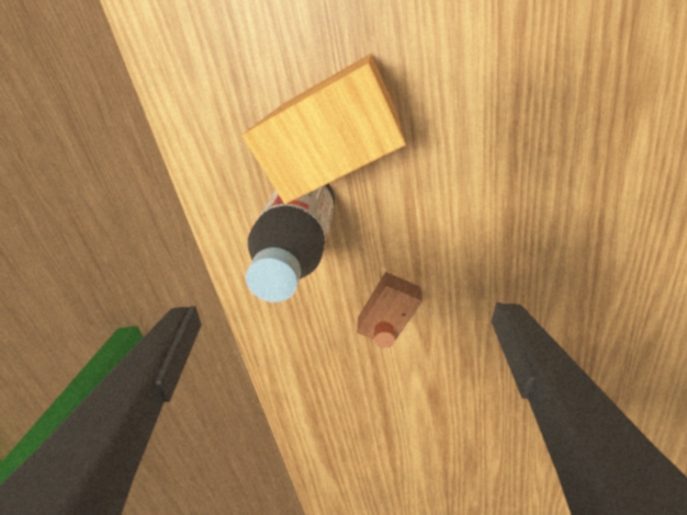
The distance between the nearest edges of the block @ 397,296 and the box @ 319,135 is 5.0 in.
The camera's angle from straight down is 30°.
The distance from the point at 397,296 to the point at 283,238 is 6.0 in.
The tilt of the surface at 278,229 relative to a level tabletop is 65°.
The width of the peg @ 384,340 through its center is 0.7 in.
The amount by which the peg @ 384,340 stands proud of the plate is 0.6 in.
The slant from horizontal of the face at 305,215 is 89°.
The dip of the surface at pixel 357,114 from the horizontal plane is 0°.
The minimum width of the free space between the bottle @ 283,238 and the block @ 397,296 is 3.0 in.
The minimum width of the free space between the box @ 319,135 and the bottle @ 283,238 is 0.5 in.
